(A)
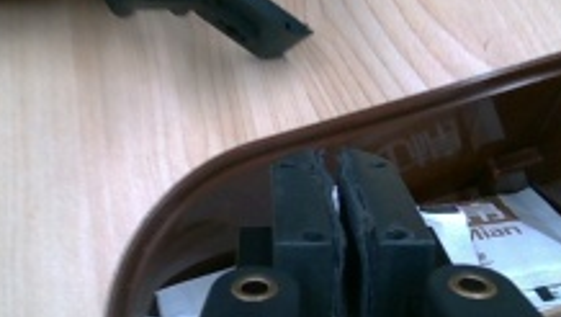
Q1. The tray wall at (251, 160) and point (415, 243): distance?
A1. approx 68 millimetres

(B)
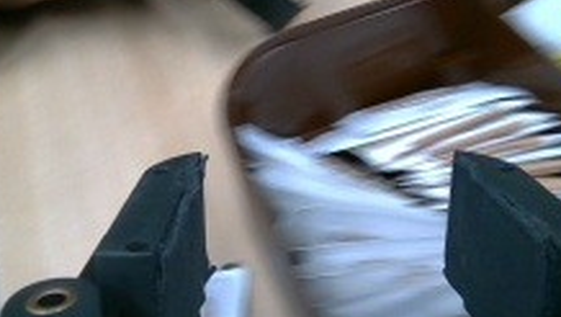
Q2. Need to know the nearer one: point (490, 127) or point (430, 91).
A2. Going with point (490, 127).

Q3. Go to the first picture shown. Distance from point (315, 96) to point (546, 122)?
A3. Around 87 millimetres.

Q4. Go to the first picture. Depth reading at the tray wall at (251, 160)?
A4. Looks like 137 millimetres.

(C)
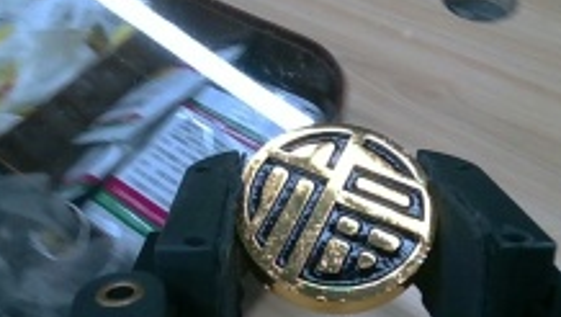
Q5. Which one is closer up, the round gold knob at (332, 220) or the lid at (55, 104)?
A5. The round gold knob is the nearer one.

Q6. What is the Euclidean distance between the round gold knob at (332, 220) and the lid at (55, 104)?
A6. Around 214 millimetres.

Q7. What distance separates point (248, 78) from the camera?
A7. It's about 262 millimetres away.

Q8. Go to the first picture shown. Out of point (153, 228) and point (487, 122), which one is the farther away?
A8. Probably point (487, 122).

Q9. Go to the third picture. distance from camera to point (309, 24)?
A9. I'd estimate 370 millimetres.

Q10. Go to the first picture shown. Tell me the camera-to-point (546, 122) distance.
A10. I'd say 159 millimetres.

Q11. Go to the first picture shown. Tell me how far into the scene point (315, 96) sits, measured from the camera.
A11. 218 millimetres or so.

